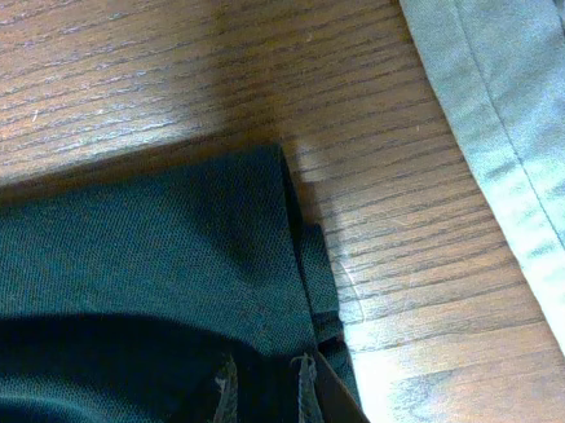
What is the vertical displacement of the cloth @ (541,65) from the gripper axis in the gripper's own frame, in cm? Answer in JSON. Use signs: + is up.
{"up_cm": 6.5}
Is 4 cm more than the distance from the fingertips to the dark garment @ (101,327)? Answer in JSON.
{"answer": false}
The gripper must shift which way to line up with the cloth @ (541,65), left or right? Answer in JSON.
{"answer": "right"}
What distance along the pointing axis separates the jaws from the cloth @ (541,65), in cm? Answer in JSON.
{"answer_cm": 4.7}
